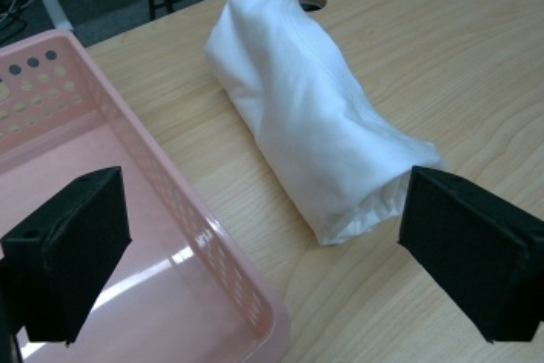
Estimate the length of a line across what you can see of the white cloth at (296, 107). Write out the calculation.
True size ≈ 21.0 cm
Opposite edges: (219, 23), (395, 214)
Size in the image = √((395 - 219)² + (214 - 23)²) = 260 px
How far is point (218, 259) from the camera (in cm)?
19.3
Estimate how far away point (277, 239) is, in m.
0.253
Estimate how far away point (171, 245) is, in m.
0.250
